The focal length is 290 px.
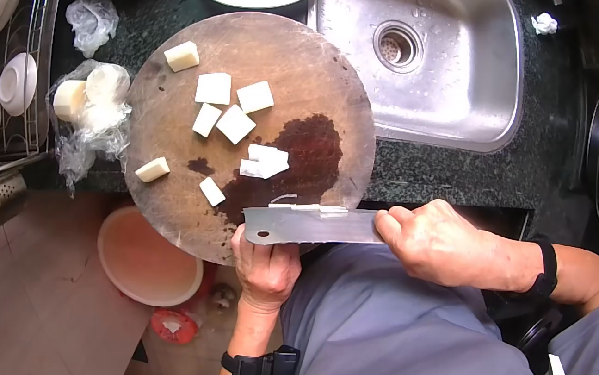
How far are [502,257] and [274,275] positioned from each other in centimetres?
24.3

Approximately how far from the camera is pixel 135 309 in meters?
1.031

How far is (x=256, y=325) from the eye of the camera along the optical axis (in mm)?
336

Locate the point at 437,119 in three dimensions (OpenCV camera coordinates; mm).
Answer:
(287, -141, 528)

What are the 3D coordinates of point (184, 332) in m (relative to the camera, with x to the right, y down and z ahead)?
(-0.562, 0.722, 1.199)

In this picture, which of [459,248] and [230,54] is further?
[230,54]

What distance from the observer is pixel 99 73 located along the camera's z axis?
0.268 meters

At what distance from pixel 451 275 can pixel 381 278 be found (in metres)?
0.109

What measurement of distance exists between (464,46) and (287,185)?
1.659 feet

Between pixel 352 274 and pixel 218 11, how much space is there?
390mm

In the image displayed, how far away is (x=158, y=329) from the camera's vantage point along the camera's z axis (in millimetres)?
1174

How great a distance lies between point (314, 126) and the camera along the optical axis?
0.321 meters

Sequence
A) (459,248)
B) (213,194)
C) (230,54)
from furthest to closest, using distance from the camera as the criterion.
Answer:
(213,194) > (230,54) > (459,248)

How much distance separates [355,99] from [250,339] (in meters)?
0.323

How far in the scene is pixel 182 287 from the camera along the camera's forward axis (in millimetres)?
995

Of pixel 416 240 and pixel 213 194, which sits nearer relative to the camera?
pixel 416 240

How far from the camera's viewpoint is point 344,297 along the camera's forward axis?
340 millimetres

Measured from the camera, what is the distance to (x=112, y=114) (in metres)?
0.283

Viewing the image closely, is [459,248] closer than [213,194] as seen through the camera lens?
Yes

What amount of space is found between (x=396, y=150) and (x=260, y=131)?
0.193 meters

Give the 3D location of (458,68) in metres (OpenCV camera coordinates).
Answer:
(0.348, -0.258, 0.508)

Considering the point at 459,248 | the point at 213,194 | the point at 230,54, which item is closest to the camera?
the point at 459,248

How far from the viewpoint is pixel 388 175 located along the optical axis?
0.392 m
